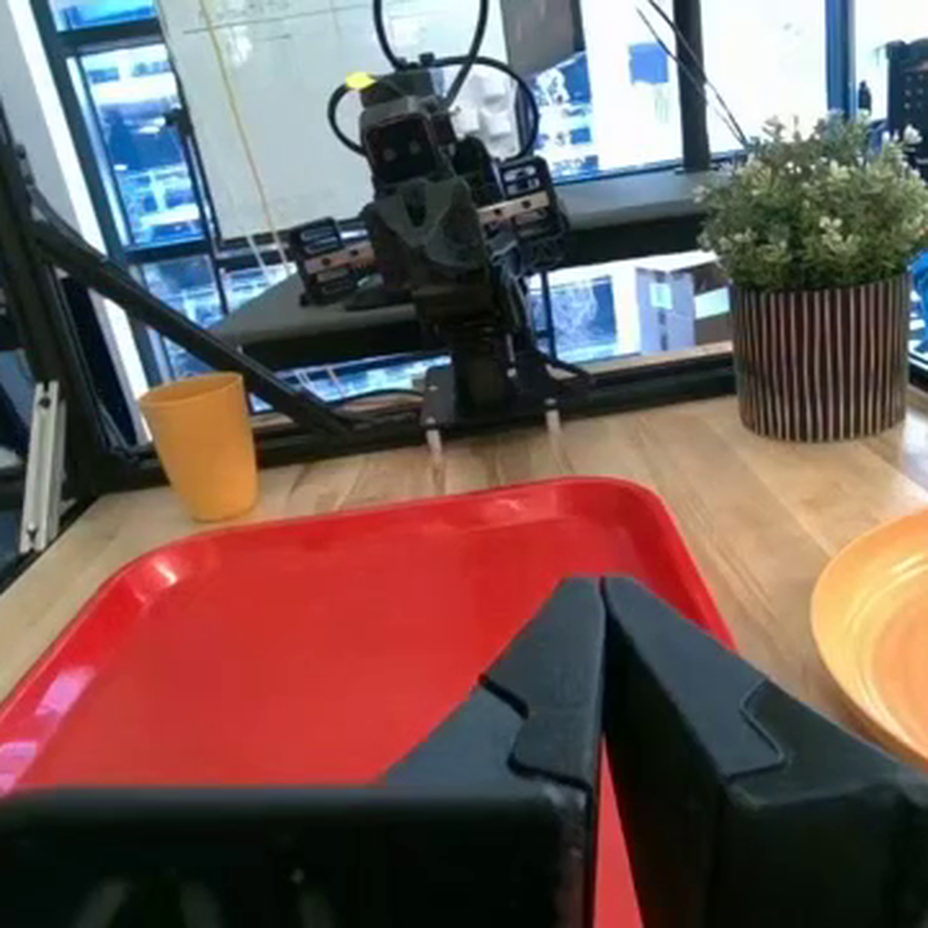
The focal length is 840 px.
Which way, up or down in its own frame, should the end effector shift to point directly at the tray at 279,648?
down
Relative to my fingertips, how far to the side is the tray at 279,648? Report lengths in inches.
5.6 to the left
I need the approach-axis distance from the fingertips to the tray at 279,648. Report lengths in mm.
297
